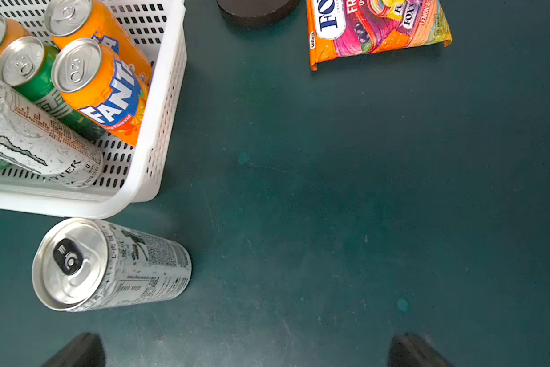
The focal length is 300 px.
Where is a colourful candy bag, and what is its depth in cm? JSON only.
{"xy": [371, 1], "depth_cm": 34.7}
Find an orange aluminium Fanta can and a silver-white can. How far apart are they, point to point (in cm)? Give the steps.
Orange aluminium Fanta can: at (99, 84), depth ≈ 27.7 cm
Silver-white can: at (102, 264), depth ≈ 19.2 cm
Offset across the image ≈ 14.0 cm
Depth offset = 27.7 − 19.2 = 8.5 cm
Total distance = √(offset across the image² + depth offset²) = √(14.0² + 8.5²) = 16.4 cm
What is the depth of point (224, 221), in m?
0.338
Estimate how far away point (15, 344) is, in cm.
34.1
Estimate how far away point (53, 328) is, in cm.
33.9
